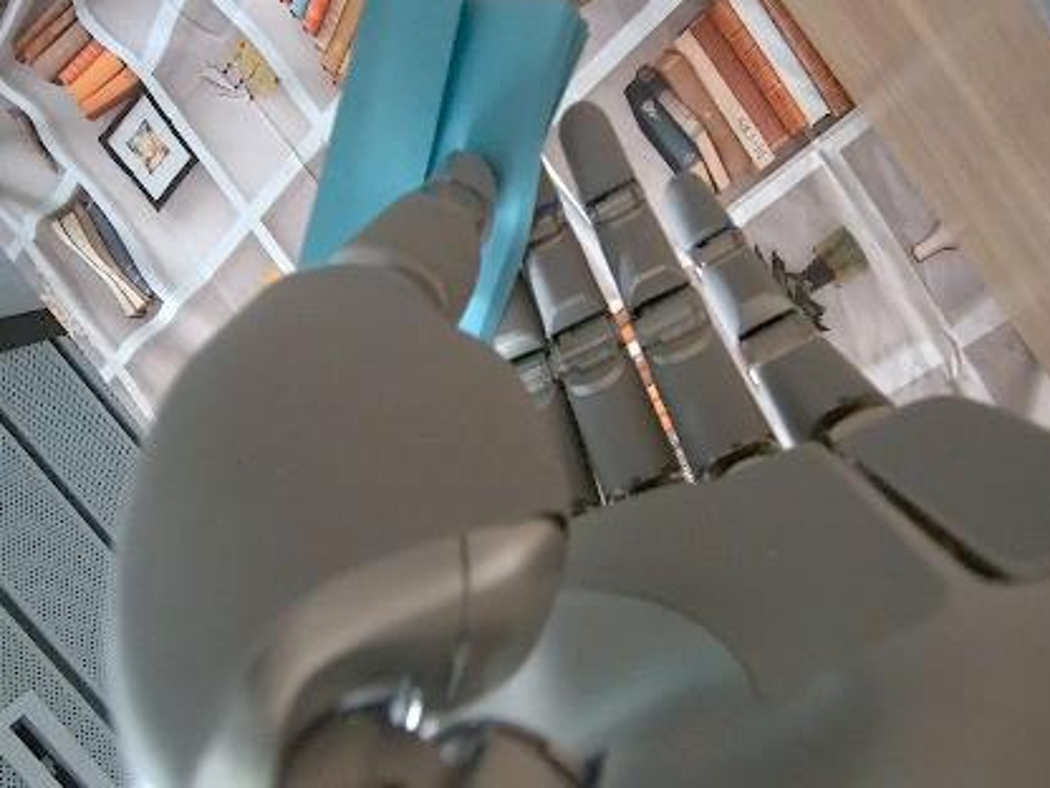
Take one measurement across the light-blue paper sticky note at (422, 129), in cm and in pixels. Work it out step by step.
Real span ≈ 4.7 cm
Opposite edges: (340, 106), (539, 162)
Apparent span = √((539 - 340)² + (162 - 106)²) = 207 px
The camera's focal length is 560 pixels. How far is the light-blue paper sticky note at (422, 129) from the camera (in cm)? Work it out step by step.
Depth = focal length × real span / apparent span = 560 × 4.7 / 207 = 12.7 cm
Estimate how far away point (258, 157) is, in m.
0.615
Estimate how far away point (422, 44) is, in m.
0.128
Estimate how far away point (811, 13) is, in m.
0.406
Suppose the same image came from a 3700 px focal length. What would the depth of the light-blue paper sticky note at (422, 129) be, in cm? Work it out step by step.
Depth = focal length × real span / apparent span = 3700 × 4.7 / 207 = 84.0 cm
